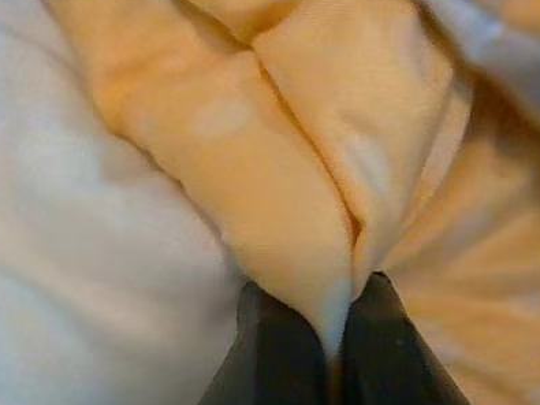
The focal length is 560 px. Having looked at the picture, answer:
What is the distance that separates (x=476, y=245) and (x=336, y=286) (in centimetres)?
4.4

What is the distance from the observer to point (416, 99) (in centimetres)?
9.0

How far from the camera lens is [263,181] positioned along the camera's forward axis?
3.36 inches

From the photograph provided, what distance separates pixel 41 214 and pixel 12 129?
0.063 feet

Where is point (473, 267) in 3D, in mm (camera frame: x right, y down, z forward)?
(39, 13, 105)

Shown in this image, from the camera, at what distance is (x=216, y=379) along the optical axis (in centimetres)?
6.7

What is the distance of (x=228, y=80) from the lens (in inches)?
4.03

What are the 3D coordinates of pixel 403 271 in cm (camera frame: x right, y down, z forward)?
(2.4, 1.3, 10.0)

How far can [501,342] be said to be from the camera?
10.2cm

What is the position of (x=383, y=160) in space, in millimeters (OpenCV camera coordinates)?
(18, -6, 86)

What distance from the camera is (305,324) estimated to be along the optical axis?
0.233ft

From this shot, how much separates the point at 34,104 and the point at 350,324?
0.253 ft

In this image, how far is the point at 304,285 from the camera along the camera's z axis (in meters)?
0.074

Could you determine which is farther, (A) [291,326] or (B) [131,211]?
(B) [131,211]

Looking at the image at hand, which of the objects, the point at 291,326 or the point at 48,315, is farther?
the point at 48,315

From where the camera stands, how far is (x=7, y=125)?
108mm

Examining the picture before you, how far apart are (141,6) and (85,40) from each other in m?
0.014

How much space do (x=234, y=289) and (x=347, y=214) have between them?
2.4 cm

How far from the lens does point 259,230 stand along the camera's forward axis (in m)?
0.080

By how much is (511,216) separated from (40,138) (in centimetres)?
9.2
